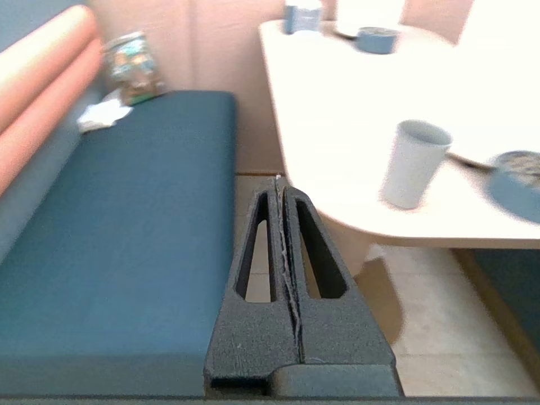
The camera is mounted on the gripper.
how long is the cup @ x=414, y=155
Use m.

0.125

is the cup @ x=414, y=155 over 0.037 m wide
Yes or no?

yes

